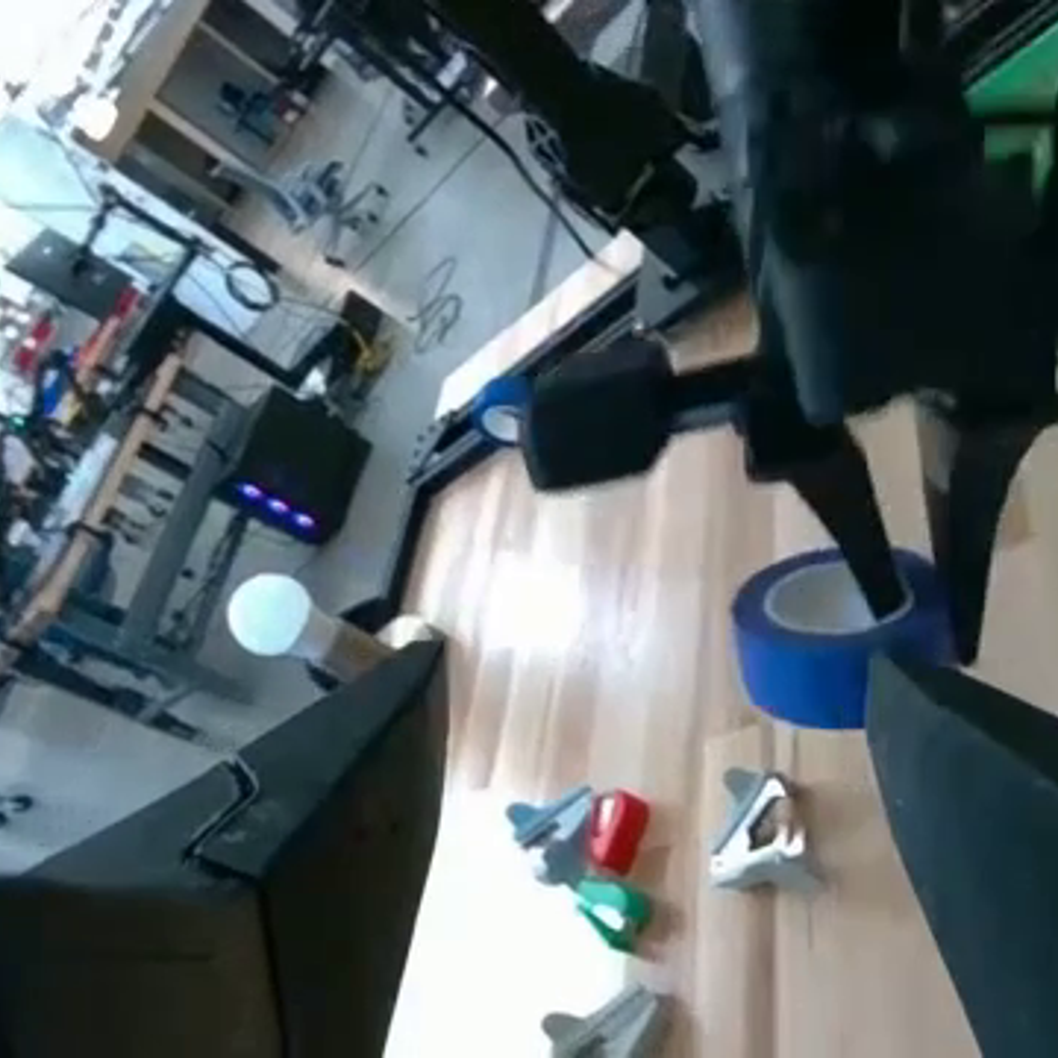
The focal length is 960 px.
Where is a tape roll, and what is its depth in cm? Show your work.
Position in the image: (806, 633)
Edge pixels: (736, 639), (950, 639)
Apparent span = 950 - 736 = 214 px
Actual span ≈ 5.7 cm
Depth = focal length · actual span / apparent span = 960 · 5.7 / 214 = 25.6 cm
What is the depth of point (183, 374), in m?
3.809
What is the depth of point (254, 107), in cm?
446.0
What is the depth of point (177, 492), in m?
3.665
